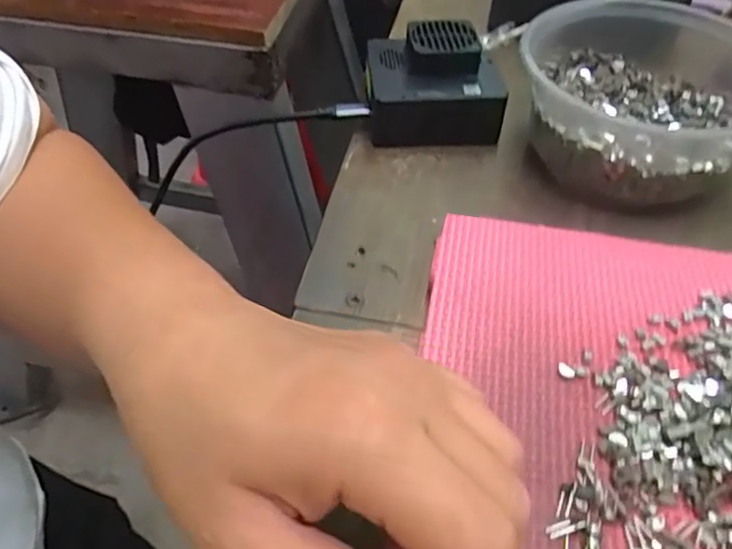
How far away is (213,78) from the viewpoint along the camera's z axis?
1.917ft

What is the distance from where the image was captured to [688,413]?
0.233m

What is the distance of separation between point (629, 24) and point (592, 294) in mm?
210

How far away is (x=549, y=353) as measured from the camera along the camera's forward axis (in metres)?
0.254

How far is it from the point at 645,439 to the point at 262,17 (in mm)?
480

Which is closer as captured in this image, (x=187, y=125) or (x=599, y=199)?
(x=599, y=199)

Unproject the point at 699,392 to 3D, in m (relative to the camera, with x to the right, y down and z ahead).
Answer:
(0.127, 0.045, 0.240)

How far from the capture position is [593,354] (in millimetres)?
255

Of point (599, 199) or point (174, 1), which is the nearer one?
point (599, 199)

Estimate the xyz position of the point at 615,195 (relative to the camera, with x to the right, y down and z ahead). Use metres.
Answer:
(0.134, -0.042, 0.336)

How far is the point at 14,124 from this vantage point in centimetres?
27.6

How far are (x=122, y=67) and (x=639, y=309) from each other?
523 millimetres

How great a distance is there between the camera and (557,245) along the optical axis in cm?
30.1

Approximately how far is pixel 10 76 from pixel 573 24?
30.9 cm

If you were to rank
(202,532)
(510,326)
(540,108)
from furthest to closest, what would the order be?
(540,108) > (510,326) > (202,532)

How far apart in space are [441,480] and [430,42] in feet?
0.950

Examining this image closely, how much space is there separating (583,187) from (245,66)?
34.8 centimetres

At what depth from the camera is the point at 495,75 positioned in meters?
0.381

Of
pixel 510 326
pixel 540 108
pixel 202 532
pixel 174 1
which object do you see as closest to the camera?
pixel 202 532

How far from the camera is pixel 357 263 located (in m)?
0.311

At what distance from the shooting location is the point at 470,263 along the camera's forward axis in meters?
0.292

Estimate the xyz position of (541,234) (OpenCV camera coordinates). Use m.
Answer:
(0.086, -0.020, 0.307)

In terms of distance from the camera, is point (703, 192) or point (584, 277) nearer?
point (584, 277)
